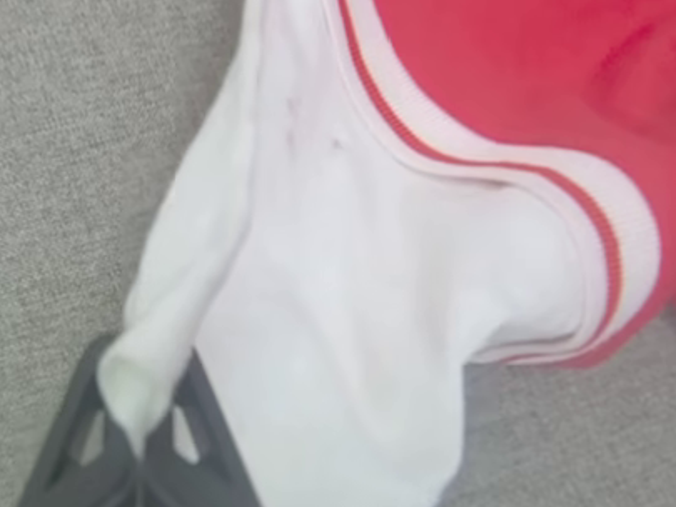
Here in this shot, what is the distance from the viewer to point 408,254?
0.158m

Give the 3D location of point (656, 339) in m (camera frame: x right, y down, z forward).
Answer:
(0.074, 0.021, 0.211)

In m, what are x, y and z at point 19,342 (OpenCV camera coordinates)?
(-0.068, 0.019, 0.166)

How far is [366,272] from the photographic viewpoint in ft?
0.506

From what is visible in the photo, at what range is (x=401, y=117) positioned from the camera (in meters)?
0.174

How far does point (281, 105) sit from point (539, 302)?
6.2 centimetres

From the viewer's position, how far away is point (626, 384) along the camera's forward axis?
0.205 m

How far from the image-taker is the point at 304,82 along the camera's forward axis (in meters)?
0.171

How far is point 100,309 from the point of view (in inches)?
6.83

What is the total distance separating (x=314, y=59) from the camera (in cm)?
17.4

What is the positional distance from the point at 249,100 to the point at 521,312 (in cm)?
6.4

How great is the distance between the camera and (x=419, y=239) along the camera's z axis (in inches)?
6.30

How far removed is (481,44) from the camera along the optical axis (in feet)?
0.630

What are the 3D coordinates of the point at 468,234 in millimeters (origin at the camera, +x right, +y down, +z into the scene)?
(23, -3, 160)
